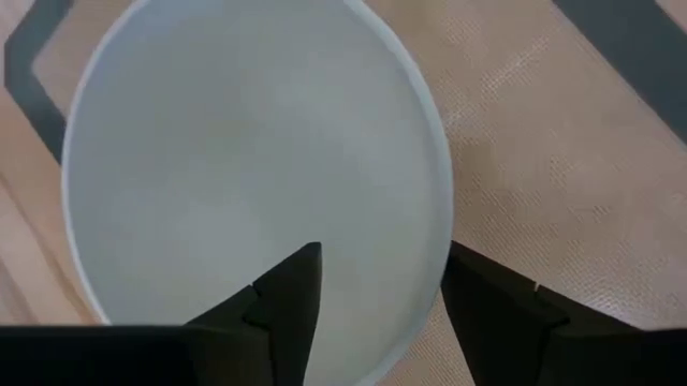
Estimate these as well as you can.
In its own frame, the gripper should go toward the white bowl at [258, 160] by 0.050 m left and 0.015 m up.
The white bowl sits 0.158 m from the camera.
